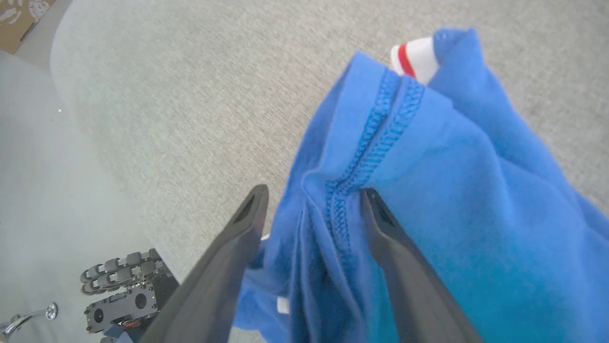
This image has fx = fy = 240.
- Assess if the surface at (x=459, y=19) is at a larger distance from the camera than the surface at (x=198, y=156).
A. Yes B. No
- B
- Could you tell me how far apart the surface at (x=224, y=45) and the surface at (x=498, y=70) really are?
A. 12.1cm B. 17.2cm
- B
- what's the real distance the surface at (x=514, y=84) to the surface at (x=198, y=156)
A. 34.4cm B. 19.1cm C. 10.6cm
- B
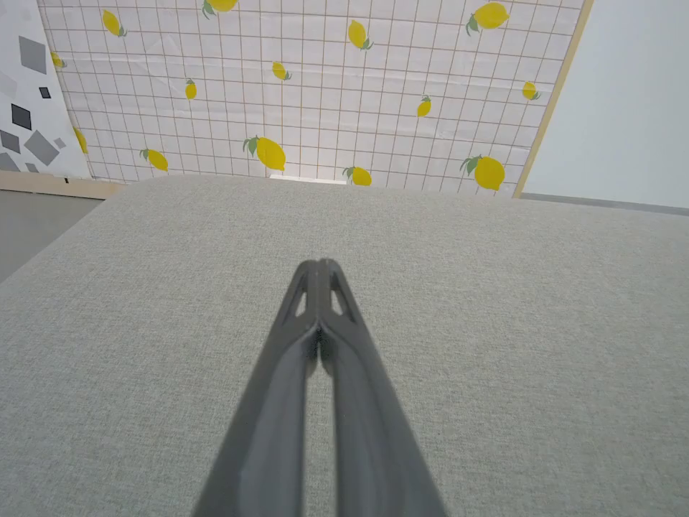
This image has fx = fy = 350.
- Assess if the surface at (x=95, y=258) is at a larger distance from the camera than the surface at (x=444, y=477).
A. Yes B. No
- A
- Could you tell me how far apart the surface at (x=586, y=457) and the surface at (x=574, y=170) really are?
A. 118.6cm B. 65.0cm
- A
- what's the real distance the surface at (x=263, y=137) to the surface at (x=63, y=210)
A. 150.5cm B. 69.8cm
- B
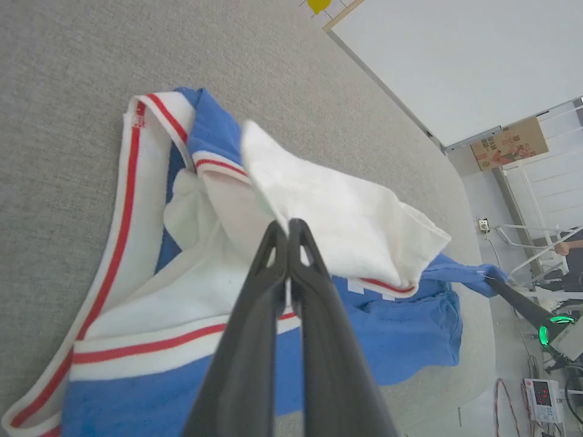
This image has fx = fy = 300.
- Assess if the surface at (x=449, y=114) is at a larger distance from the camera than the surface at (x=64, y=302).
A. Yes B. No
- A
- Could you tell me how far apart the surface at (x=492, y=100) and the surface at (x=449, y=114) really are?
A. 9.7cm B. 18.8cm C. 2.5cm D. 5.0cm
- B
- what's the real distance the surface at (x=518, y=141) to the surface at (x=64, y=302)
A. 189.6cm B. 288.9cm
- B
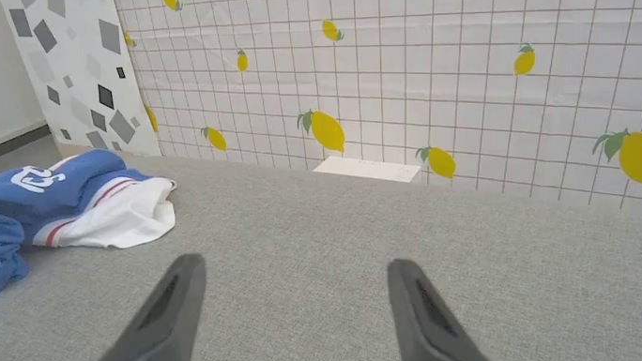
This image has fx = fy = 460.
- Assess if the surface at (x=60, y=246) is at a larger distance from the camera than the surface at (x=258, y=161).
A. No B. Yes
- A
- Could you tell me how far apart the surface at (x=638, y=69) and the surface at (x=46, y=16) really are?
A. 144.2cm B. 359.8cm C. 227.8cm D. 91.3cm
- A
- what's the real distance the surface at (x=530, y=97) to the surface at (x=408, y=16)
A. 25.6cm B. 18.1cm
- A
